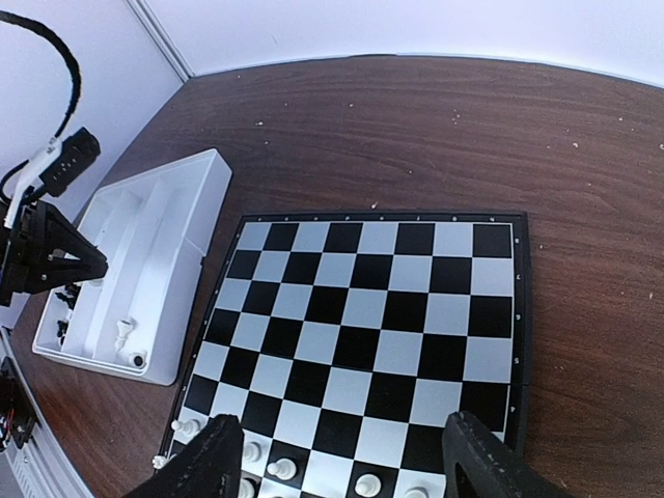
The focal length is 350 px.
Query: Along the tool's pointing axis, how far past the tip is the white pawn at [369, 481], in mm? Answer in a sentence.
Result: Only counting the approach direction, the white pawn at [369, 481] is forward of the fingertip plane by 52 mm.
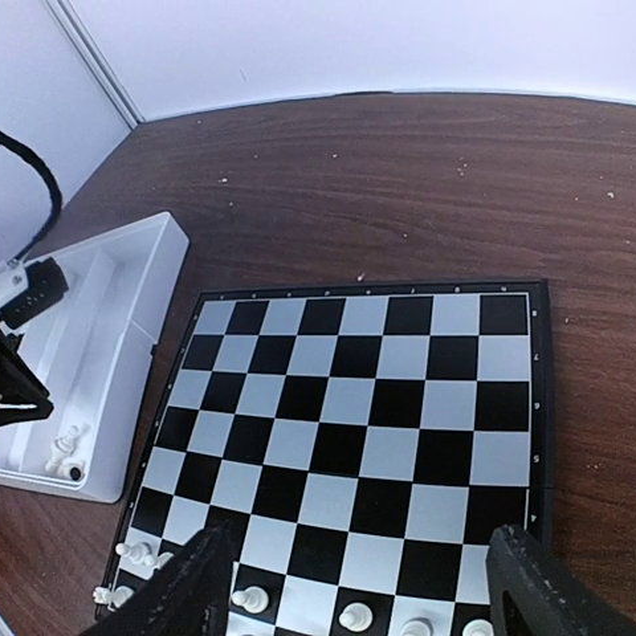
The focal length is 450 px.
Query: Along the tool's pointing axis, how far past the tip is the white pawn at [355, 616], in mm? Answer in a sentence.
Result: Only counting the approach direction, the white pawn at [355, 616] is forward of the fingertip plane by 56 mm.
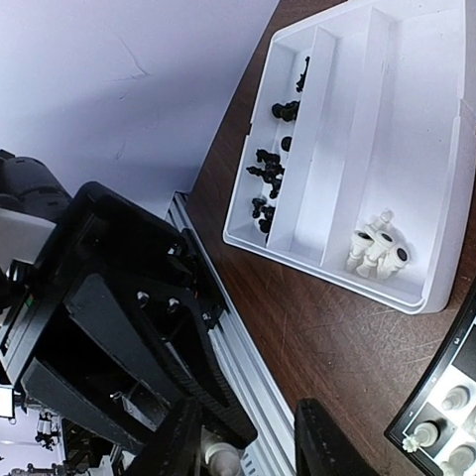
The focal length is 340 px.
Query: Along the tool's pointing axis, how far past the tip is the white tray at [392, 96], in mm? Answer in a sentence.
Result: Only counting the approach direction, the white tray at [392, 96] is forward of the fingertip plane by 238 mm.
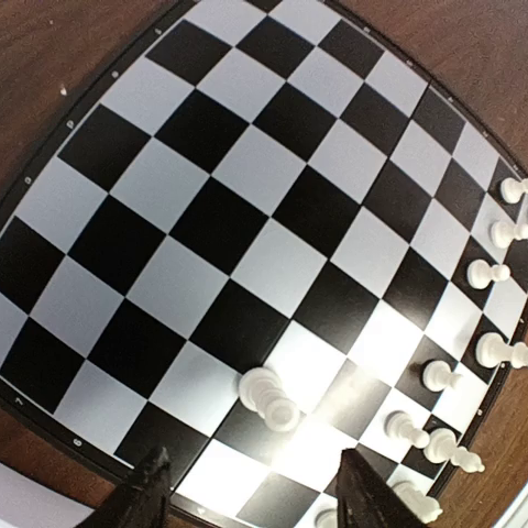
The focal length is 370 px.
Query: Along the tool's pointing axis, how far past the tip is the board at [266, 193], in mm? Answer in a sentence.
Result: Only counting the approach direction, the board at [266, 193] is forward of the fingertip plane by 97 mm.
